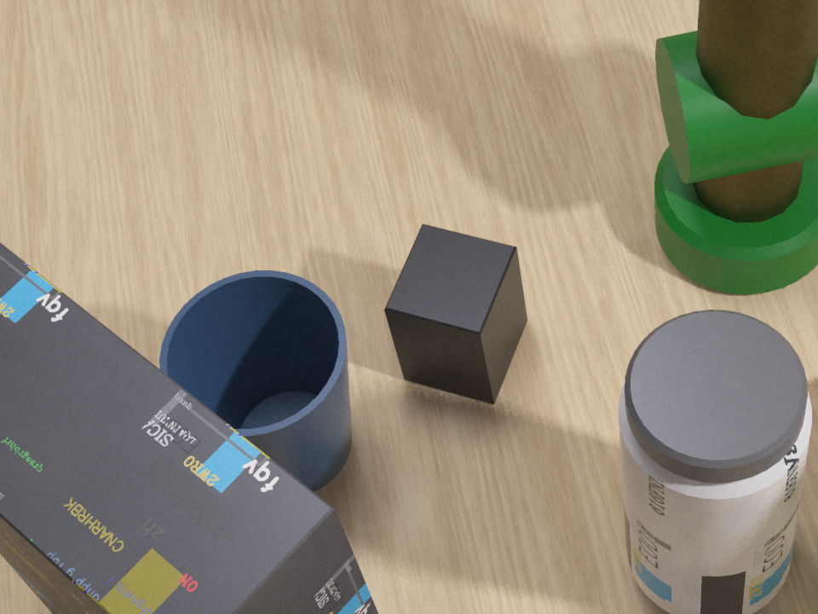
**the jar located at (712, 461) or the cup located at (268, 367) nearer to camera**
Of the cup located at (268, 367) and the jar located at (712, 461), the one nearer the lens is the jar.

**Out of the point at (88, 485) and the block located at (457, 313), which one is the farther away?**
Between the point at (88, 485) and the block located at (457, 313), the more distant from the lens is the block located at (457, 313).

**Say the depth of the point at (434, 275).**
The point at (434, 275) sits 68.6 cm from the camera.

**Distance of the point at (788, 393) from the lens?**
From the viewpoint of this photo, the point at (788, 393) is 54.8 cm away.

